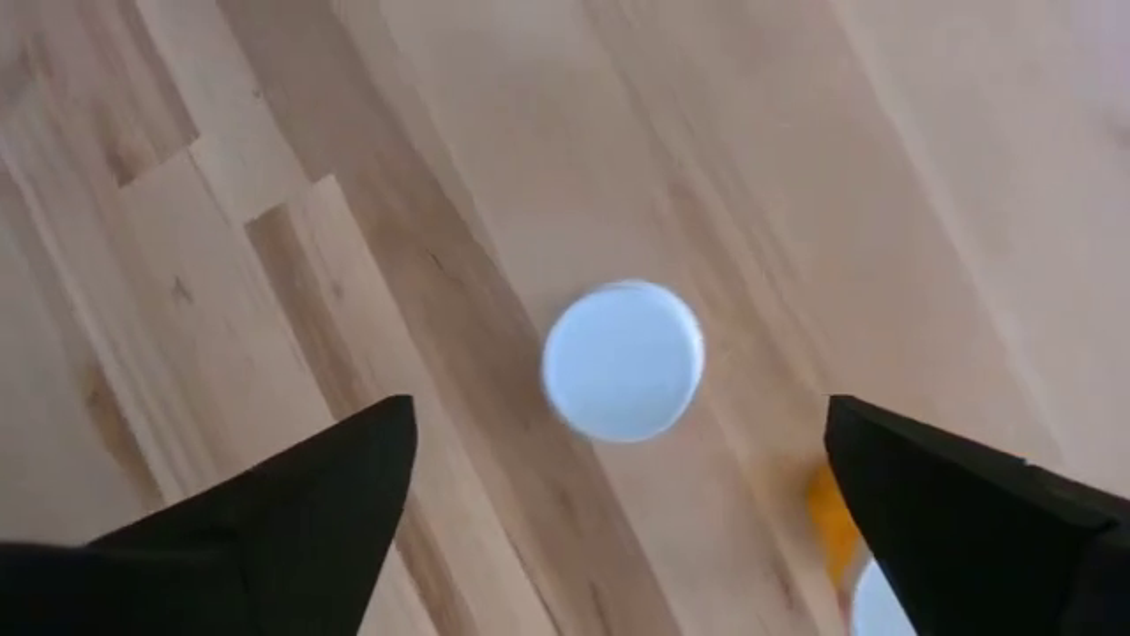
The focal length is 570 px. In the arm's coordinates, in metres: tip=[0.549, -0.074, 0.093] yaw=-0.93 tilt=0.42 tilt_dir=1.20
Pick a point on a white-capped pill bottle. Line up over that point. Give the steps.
White-capped pill bottle: pixel (622, 359)
Going straight down, the gripper lands at: (641, 400)
Error right in the image ≈ -0.004 m
Error up in the image ≈ 0.009 m
Image right, in the arm's axes = (cos(yaw), sin(yaw)) = (cos(-0.93), sin(-0.93)) = (0.598, -0.802)
Image up, in the arm's axes = (-sin(yaw), cos(yaw)) = (0.802, 0.598)
Move = error right × image right + error up × image up = -0.004 × (0.598, -0.802) + 0.009 × (0.802, 0.598) = (0.005, 0.009) m
Target = tip + move = (0.549, -0.074) + (0.005, 0.009) = (0.554, -0.065) m
Distance to move = √(0.005² + 0.009²) = 0.010 m
Lined up already (within 0.02 m)? 0.010 < 0.02, so yes
